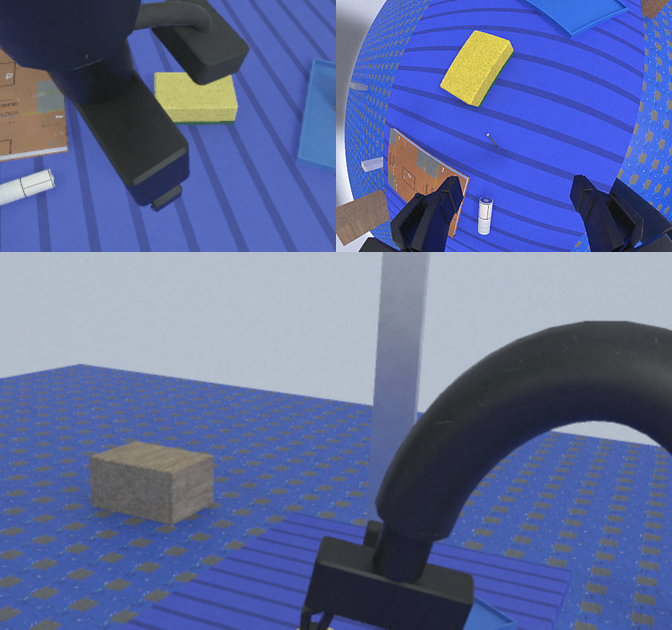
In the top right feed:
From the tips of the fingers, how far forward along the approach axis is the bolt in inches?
4.0 inches

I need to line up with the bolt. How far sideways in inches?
1.4 inches to the left

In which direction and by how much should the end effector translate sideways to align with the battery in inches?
2.0 inches to the left

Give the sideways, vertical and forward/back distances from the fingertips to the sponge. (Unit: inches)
2.0 inches to the left, 4.3 inches up and 3.9 inches forward

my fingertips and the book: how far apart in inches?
8.9 inches

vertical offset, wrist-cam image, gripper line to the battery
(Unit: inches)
4.1 inches down

